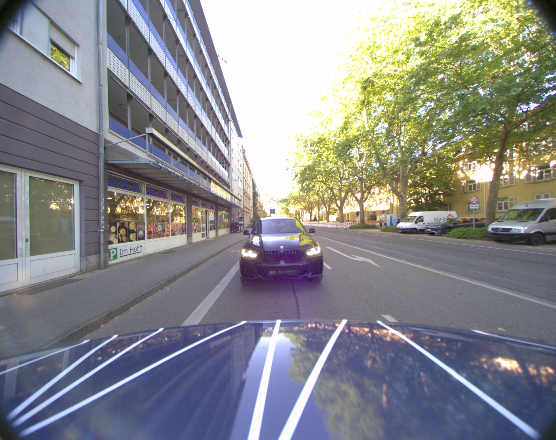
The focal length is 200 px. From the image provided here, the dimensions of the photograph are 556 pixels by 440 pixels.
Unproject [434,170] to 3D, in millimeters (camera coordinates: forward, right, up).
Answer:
(27980, 22266, 7404)

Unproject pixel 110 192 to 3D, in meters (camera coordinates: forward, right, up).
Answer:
(6.27, -5.41, 0.94)

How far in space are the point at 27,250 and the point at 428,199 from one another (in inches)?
1568

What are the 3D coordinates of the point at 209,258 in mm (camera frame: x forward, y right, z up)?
(8606, -3054, -1592)

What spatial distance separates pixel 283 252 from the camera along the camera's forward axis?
4.11 meters

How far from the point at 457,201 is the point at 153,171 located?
3844cm

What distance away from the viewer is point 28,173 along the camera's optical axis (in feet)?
13.2

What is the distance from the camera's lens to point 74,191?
16.7ft

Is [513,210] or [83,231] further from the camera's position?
[513,210]

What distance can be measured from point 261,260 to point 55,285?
195 inches

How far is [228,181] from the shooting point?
2359cm

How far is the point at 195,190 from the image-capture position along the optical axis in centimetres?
1000

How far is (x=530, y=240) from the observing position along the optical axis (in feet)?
35.6

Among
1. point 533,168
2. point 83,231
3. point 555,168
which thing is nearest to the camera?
point 83,231

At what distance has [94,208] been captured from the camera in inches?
216

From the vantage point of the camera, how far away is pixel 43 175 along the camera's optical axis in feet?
14.0

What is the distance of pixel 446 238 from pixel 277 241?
701 inches

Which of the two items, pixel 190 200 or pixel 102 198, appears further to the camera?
pixel 190 200

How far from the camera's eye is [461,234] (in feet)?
49.0

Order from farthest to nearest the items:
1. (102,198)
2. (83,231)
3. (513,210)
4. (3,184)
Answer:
(513,210)
(102,198)
(83,231)
(3,184)

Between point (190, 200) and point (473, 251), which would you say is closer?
point (473, 251)

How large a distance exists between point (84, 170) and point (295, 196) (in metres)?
70.3

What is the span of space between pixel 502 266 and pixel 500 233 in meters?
8.21
